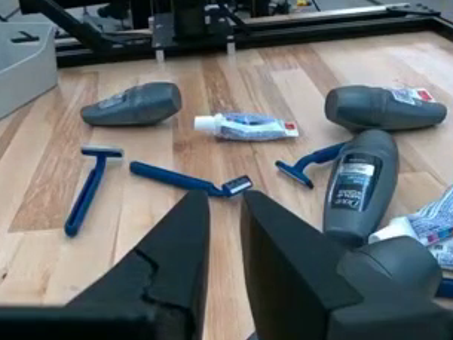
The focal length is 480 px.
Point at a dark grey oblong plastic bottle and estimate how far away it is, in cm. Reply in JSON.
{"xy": [361, 107], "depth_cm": 45.1}
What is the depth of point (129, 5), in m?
1.159
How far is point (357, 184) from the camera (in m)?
0.333
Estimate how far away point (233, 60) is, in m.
0.708
